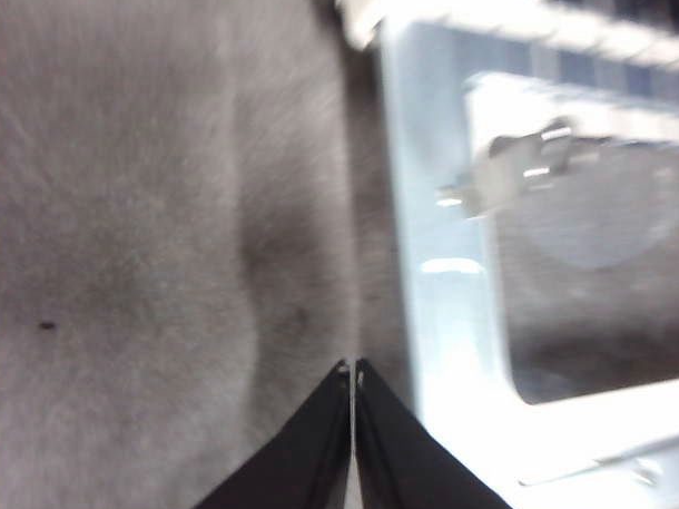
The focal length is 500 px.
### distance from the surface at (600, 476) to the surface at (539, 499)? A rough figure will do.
3 cm.

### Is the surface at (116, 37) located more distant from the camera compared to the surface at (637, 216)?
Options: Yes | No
No

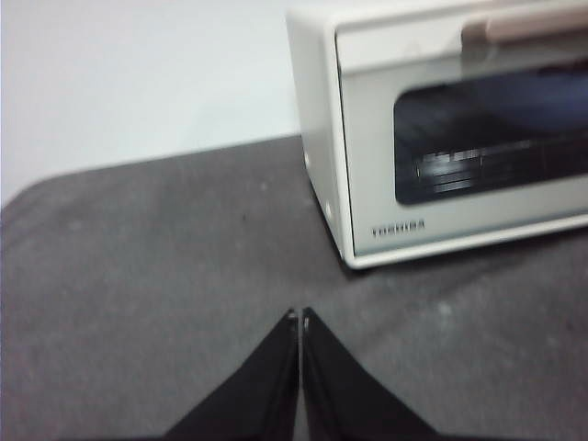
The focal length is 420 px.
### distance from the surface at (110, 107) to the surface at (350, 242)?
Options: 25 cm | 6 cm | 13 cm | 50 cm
50 cm

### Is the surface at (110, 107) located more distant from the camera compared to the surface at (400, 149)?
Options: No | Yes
Yes

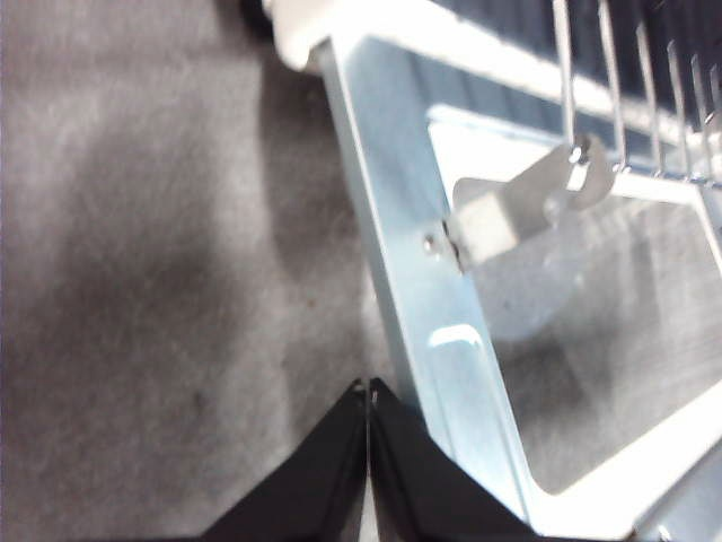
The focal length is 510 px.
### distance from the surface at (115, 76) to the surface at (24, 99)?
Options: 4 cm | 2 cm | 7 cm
2 cm

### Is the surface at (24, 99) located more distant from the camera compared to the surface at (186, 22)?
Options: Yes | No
No

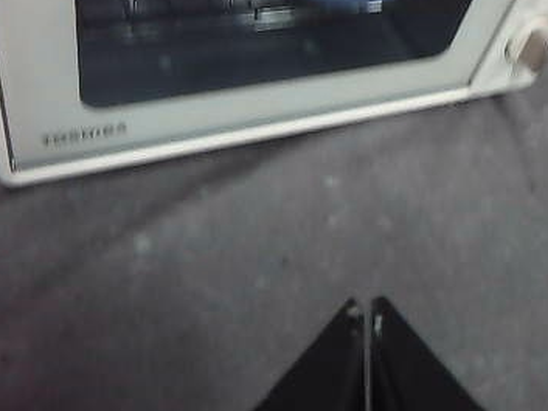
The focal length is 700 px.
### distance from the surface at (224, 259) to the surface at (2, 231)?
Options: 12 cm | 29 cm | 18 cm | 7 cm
12 cm

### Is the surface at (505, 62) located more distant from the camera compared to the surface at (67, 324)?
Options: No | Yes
Yes

